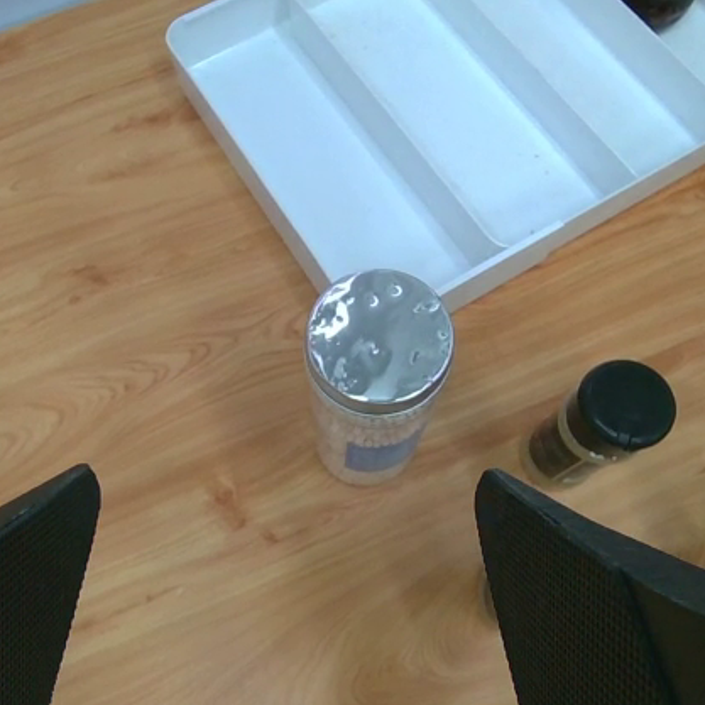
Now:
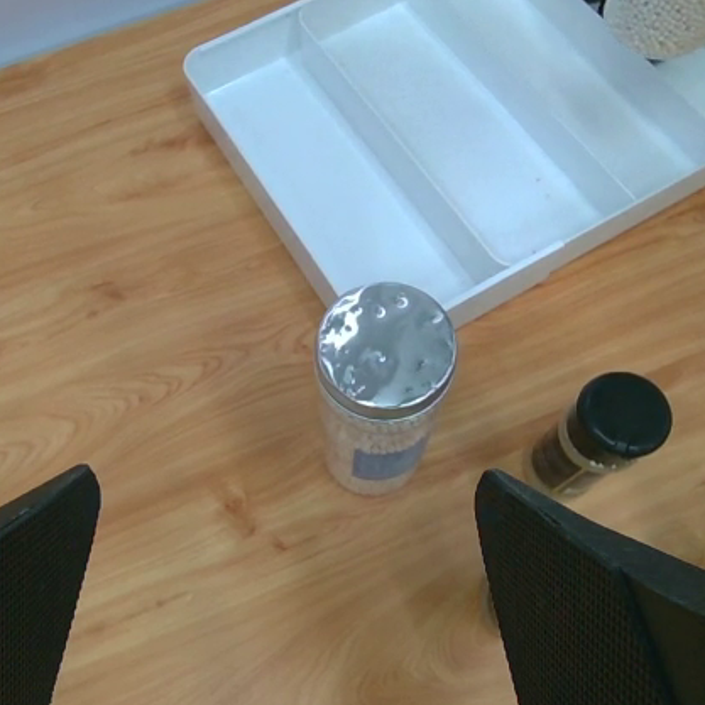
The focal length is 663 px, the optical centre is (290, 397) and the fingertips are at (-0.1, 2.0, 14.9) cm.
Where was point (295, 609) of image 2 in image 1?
[288, 602]
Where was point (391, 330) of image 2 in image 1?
[384, 320]
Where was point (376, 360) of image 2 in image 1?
[369, 352]
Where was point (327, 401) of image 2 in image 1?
[318, 394]
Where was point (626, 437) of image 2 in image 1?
[628, 428]
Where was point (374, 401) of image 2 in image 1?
[367, 395]
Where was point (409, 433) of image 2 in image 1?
[404, 426]
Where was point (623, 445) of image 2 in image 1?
[625, 437]
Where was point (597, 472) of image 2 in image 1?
[597, 463]
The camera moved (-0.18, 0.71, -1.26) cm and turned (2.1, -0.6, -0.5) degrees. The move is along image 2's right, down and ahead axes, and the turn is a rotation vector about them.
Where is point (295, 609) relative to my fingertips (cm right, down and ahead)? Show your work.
Match in image 1: (288, 602)
Lens distortion: small
Corrected for the turn = (288, 602) rotated by (-2.1, 0.6, 0.5) degrees = (293, 629)
Parallax in y = 629 - 609 = 20 px
Pixels from centre = 629 - 397 = 232 px
Depth = (focal length * move down - pixels from centre * move ahead) / parallax = (663 * 0.71 - 232 * (-1.26)) / 20 = (470.73 - (-292.32)) / 20 = 763.05 / 20 = 38.2 cm
Right of the camera = (x - centre x) * depth / focal length = (295 - 290) * 38.2 / 663 = 0.3 cm
Down from the camera = (y - centre y) * depth / focal length = (609 - 397) * 38.2 / 663 = 12.2 cm
From the fingertips = (right, down, depth) - fingertips = (0.3, 12.2, 38.2) - (-0.1, 2.0, 14.9) = (0.4, 10.2, 23.3) cm
Between the fingers? no
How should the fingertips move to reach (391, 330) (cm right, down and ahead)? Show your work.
Match in image 1: (384, 320)
Lens distortion: small
Corrected for the turn = (384, 320) rotated by (-2.1, 0.6, 0.5) degrees = (391, 345)
Parallax in y = 345 - 330 = 15 px
Pixels from centre = 345 - 397 = -52 px
Depth = (focal length * move down - pixels from centre * move ahead) / parallax = (663 * 0.71 - (-52) * (-1.26)) / 15 = (470.73 - 65.52) / 15 = 405.21 / 15 = 27.0 cm
Right of the camera = (x - centre x) * depth / focal length = (391 - 290) * 27.0 / 663 = 4.1 cm
Down from the camera = (y - centre y) * depth / focal length = (330 - 397) * 27.0 / 663 = -2.7 cm
From the fingertips = (right, down, depth) - fingertips = (4.1, -2.7, 27.0) - (-0.1, 2.0, 14.9) = (4.2, -4.7, 12.1) cm
Between the fingers? no
